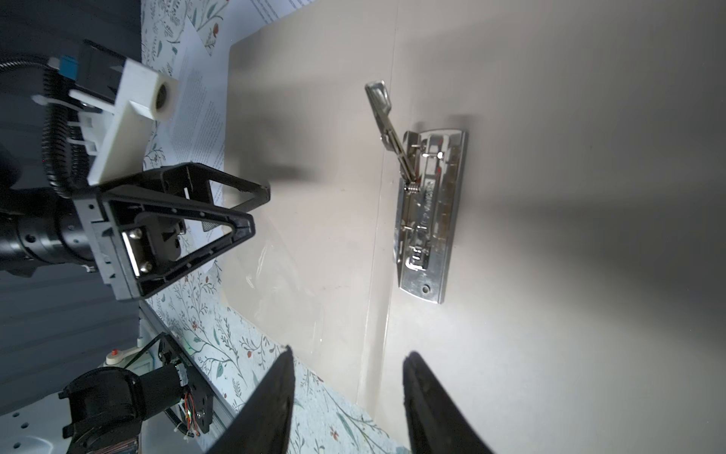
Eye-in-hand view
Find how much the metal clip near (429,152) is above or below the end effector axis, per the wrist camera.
0.052 m up
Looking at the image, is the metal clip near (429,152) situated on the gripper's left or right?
right
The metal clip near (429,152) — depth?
0.161 m
